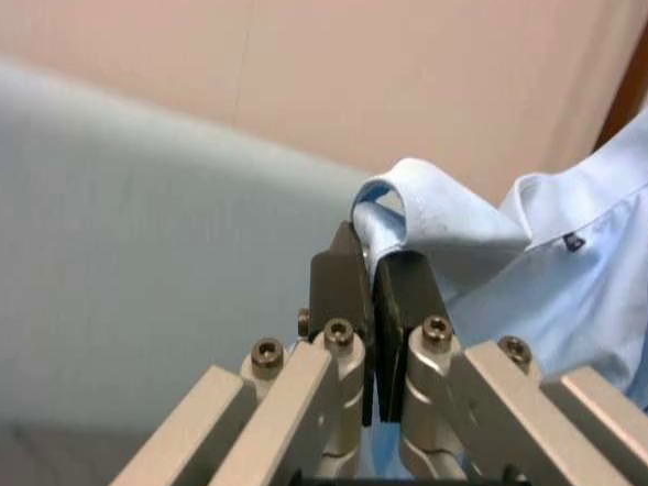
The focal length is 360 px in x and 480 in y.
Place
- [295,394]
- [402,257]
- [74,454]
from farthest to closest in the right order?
[74,454] → [402,257] → [295,394]

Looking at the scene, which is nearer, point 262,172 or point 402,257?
point 402,257

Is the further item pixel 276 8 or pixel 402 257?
pixel 276 8

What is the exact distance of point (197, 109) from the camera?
648mm

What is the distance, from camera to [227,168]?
1.782 ft

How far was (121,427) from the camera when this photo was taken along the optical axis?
1.856 ft

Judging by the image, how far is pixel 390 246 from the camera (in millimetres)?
123

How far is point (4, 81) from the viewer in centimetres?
46.4

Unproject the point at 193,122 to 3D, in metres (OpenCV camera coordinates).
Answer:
(-0.203, -0.140, 0.555)

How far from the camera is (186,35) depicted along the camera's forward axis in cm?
60.9

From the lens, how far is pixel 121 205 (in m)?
0.511

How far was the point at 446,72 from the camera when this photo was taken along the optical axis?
2.429ft

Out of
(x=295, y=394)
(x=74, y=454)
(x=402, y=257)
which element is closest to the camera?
(x=295, y=394)

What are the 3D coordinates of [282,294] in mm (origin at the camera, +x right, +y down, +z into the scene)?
(-70, 65, 603)

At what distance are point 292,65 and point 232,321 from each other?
0.366 metres

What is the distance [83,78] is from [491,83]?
790 mm

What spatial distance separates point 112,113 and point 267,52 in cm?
27.4

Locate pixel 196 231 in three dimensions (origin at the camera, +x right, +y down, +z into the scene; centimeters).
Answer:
(-19.5, -1.3, 54.5)

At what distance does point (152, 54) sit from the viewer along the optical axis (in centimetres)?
60.5

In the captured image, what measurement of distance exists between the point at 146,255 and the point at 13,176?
177 mm

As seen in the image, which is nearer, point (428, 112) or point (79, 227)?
point (79, 227)

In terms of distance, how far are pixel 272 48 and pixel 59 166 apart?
364 mm

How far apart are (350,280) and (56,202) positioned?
535 mm
